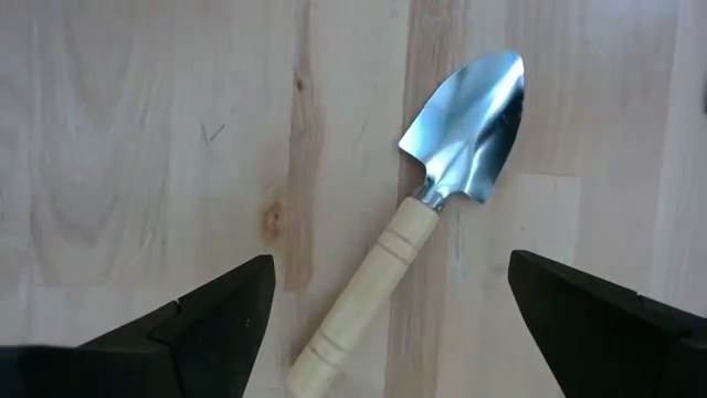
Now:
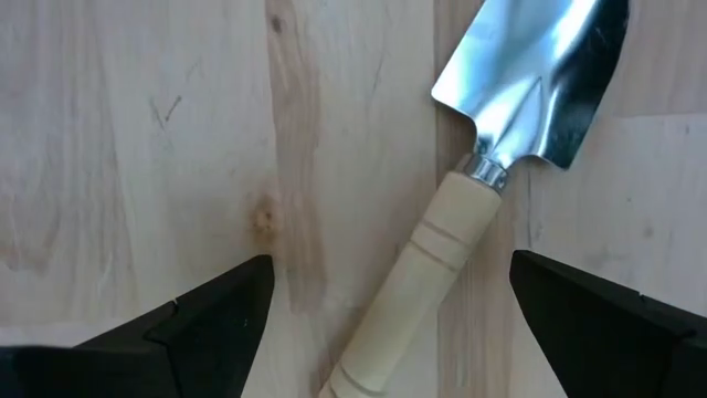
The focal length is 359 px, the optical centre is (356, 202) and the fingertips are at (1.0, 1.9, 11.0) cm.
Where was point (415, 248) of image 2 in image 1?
[381, 247]
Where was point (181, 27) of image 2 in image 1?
[232, 79]
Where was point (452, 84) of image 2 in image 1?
[412, 139]
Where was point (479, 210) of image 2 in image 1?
[425, 224]
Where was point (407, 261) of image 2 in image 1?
[373, 256]
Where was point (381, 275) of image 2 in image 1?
[354, 266]
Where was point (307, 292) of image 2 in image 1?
[298, 276]
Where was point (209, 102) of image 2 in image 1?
[244, 131]
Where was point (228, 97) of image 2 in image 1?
[258, 130]
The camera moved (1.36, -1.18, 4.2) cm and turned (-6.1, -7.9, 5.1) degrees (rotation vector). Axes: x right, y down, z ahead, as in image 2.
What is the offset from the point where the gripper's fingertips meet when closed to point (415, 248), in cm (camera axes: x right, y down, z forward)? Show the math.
Match in image 1: (381, 247)
Lens distortion: small
Corrected for the turn = (381, 247) rotated by (6.1, 7.9, -5.1) degrees = (433, 204)
Parallax in y = 204 - 248 = -44 px
Pixels from centre = 204 - 202 = 2 px
Depth = (focal length · move down - pixels from centre · move ahead) / parallax = (359 · (-1.18) - 2 · 4.2) / (-44) = (-423.62 - 8.4) / (-44) = -432.02 / (-44) = 9.8 cm
Right of the camera = (x - centre x) · depth / focal length = (415 - 356) · 9.8 / 359 = 1.6 cm
Down from the camera = (y - centre y) · depth / focal length = (248 - 202) · 9.8 / 359 = 1.3 cm
From the fingertips = (right, down, depth) - fingertips = (1.6, 1.3, 9.8) - (1.0, 1.9, 11.0) = (0.6, -0.6, -1.2) cm
Between the fingers? maybe
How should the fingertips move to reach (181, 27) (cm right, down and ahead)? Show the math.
Match in image 1: (232, 79)
Lens distortion: small
Corrected for the turn = (232, 79) rotated by (6.1, 7.9, -5.1) degrees = (269, 50)
Parallax in x = 269 - 181 = 88 px
Pixels from centre = 269 - 356 = -87 px
Depth = (focal length · move right - pixels from centre · move ahead) / parallax = (359 · 1.36 - (-87) · 4.2) / 88 = (488.24 - (-365.4)) / 88 = 853.64 / 88 = 9.7 cm
Right of the camera = (x - centre x) · depth / focal length = (181 - 356) · 9.7 / 359 = -4.7 cm
Down from the camera = (y - centre y) · depth / focal length = (27 - 202) · 9.7 / 359 = -4.7 cm
From the fingertips = (right, down, depth) - fingertips = (-4.7, -4.7, 9.7) - (1.0, 1.9, 11.0) = (-5.7, -6.6, -1.3) cm
Between the fingers? no
